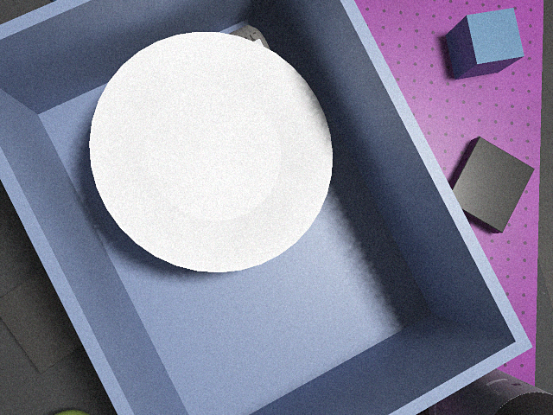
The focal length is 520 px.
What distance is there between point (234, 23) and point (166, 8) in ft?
0.402

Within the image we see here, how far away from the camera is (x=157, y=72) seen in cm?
48.2

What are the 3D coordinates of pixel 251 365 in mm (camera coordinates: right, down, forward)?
(-26, 166, 552)

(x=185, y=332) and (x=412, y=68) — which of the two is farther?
(x=412, y=68)

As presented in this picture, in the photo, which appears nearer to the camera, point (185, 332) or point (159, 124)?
point (159, 124)

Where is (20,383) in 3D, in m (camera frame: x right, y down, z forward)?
(-0.260, 0.179, 0.533)

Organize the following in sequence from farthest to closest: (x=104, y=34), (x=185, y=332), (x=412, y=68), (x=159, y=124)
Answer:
(x=412, y=68), (x=185, y=332), (x=159, y=124), (x=104, y=34)

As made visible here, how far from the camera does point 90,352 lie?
0.377 meters

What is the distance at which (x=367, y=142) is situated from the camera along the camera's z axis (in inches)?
20.02

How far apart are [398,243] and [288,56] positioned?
0.780 ft

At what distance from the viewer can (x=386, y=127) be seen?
447 mm

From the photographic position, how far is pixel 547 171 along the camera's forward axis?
1051 mm

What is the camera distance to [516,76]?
1.986ft

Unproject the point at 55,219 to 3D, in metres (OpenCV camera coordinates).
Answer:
(-0.179, 0.009, 0.426)

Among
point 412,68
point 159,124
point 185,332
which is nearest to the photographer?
point 159,124

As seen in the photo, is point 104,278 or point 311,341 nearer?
point 104,278

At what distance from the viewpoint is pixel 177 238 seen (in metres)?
0.470

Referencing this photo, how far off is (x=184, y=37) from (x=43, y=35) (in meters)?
0.125

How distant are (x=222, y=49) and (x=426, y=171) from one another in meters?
0.226

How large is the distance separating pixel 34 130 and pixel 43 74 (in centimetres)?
6.0

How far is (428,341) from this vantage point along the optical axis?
500 millimetres

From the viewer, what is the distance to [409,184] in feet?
1.505

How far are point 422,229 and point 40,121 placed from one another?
398 mm
